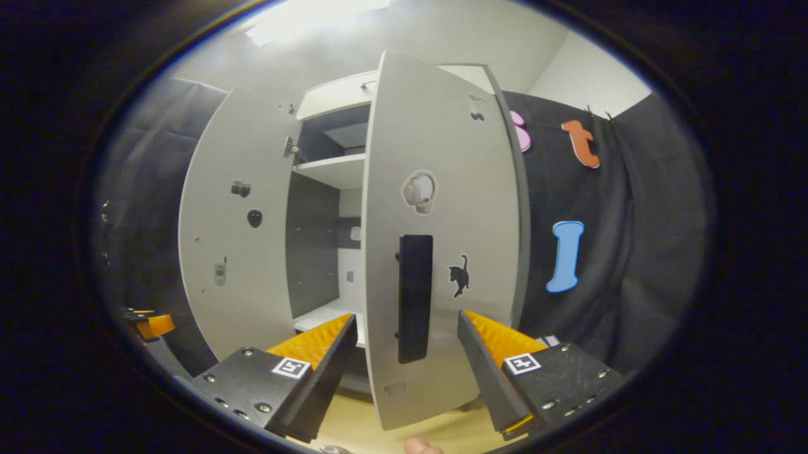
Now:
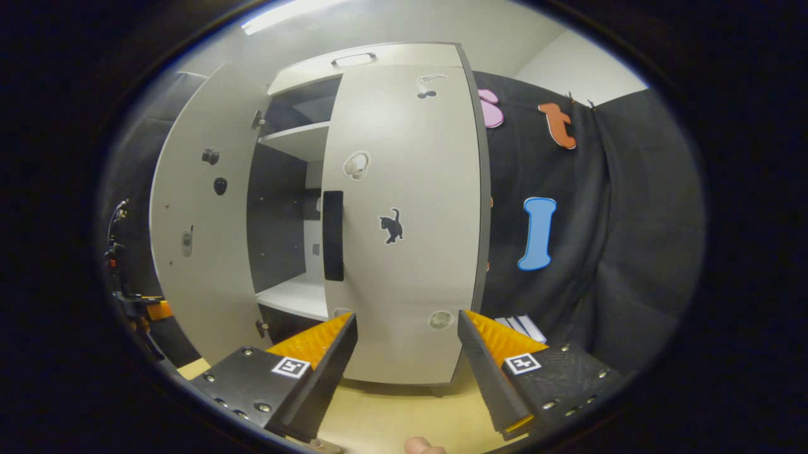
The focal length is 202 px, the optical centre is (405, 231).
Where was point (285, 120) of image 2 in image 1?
[318, 147]
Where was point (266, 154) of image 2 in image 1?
[301, 183]
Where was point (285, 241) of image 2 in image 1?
[320, 269]
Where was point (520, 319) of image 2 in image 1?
[548, 341]
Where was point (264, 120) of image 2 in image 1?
[297, 147]
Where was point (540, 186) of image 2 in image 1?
[568, 210]
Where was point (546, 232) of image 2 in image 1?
[574, 254]
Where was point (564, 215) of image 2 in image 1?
[590, 236]
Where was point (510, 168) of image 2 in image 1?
[539, 193]
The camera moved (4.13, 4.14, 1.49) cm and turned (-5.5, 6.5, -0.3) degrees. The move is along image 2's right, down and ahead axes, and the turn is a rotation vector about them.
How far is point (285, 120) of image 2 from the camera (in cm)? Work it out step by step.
Same point in image 1: (318, 147)
Lens distortion: too large to triangulate
Estimated depth ≈ 42.3 cm
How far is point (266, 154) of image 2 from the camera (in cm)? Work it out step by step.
Same point in image 1: (301, 183)
Lens distortion: too large to triangulate
Estimated depth ≈ 39.9 cm
